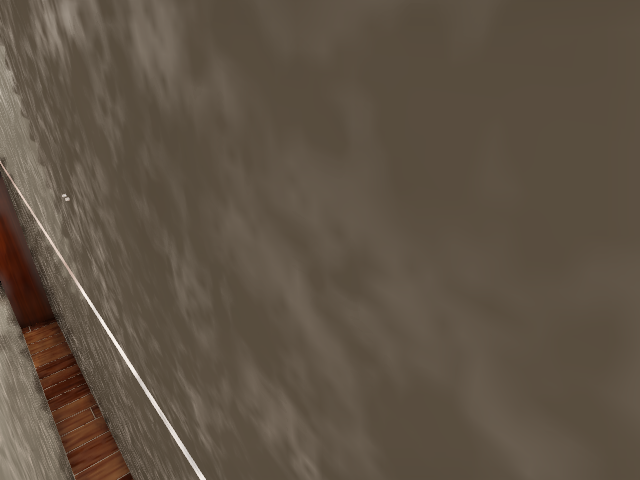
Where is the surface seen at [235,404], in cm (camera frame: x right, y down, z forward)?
(-6.3, 12.2, 32.5)

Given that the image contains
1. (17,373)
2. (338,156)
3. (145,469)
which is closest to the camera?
(338,156)

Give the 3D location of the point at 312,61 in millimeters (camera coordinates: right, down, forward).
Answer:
(-2, -58, 143)

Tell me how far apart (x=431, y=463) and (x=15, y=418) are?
587 mm

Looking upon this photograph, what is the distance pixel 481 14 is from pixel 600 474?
11.4 cm

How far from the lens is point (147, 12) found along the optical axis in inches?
9.06

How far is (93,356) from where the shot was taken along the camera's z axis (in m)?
1.164

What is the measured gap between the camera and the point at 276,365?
244 mm

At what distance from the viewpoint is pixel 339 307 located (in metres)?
0.177

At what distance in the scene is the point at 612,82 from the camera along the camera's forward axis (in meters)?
0.082

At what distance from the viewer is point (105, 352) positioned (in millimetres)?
905

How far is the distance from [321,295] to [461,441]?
75mm

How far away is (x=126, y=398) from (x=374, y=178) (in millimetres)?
900

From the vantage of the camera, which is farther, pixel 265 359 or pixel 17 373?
pixel 17 373

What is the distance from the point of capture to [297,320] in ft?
0.682

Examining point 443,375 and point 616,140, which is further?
point 443,375

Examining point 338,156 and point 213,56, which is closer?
point 338,156

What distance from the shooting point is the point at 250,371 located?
0.915 ft

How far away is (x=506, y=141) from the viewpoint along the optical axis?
10.1 cm

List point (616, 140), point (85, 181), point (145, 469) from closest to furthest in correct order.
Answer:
point (616, 140) → point (85, 181) → point (145, 469)

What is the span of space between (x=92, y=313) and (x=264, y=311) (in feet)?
2.514

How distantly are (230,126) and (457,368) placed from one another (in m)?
0.139

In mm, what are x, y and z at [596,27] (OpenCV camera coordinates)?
(51, -39, 81)
